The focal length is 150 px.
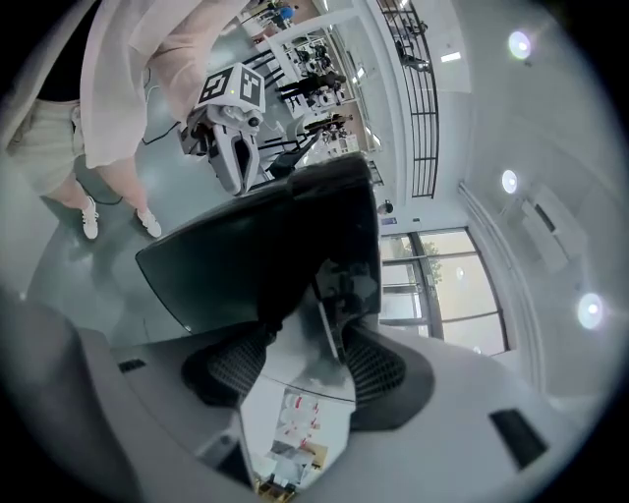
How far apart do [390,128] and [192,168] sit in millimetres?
4386

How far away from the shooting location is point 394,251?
402.0cm

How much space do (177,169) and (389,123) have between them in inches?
176.98

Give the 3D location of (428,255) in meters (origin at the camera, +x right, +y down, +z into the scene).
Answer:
(3.377, 0.200, 3.447)

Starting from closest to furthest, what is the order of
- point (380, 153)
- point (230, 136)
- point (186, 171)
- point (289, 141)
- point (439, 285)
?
point (230, 136), point (186, 171), point (289, 141), point (439, 285), point (380, 153)

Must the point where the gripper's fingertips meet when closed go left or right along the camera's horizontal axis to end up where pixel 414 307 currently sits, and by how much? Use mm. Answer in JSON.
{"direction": "right", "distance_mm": 2577}

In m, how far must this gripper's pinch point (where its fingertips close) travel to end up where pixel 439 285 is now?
4.46

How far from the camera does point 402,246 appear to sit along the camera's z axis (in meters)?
4.01

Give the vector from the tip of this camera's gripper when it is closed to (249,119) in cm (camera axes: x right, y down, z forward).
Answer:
(-8.0, -25.1, 7.0)

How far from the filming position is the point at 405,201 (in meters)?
4.33

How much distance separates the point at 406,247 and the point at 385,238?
70.4 cm

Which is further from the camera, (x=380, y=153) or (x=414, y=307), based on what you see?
(x=380, y=153)

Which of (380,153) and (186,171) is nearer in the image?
(186,171)

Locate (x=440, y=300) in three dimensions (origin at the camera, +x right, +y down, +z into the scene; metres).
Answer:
(3.214, 1.230, 2.730)

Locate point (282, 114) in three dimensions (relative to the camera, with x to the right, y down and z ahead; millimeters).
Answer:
(-540, -3089, 2706)

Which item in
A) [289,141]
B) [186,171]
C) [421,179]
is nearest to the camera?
[186,171]

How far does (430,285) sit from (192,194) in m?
4.73

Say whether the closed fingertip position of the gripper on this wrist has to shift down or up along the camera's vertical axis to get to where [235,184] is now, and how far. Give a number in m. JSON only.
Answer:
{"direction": "up", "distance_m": 0.141}

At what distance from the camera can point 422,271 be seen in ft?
10.90

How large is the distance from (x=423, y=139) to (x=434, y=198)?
2183mm

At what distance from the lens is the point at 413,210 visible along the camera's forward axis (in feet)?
13.74

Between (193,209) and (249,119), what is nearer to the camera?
(249,119)

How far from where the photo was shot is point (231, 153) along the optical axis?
0.17 metres

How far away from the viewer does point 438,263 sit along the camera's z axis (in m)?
3.23

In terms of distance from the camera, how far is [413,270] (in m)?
3.47

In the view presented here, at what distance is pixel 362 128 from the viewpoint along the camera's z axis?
6095 mm

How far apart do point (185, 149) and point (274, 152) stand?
2.70 m
